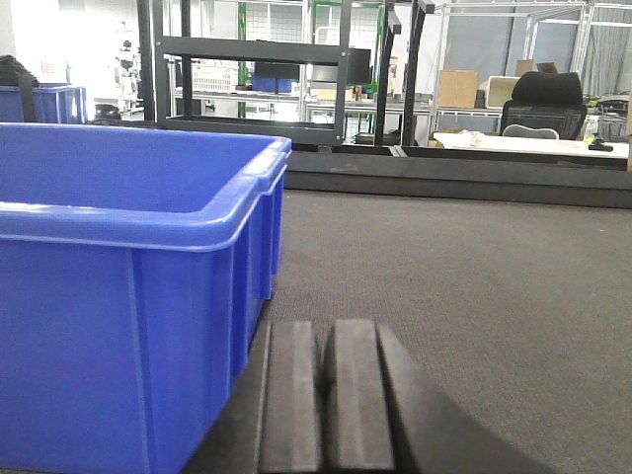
How far back from the lens is the spot at x=551, y=383? Answer in a sentence.
From where the picture was taken, the spot at x=551, y=383 is about 41 cm away.
The spot at x=209, y=218 is how far from the camera? Answer in a sentence.
Relative to the camera, the spot at x=209, y=218 sits at a depth of 25 cm.
What's the depth of the spot at x=413, y=324 in this frame? Answer in a sentence.
Relative to the camera, the spot at x=413, y=324 sits at a depth of 50 cm.
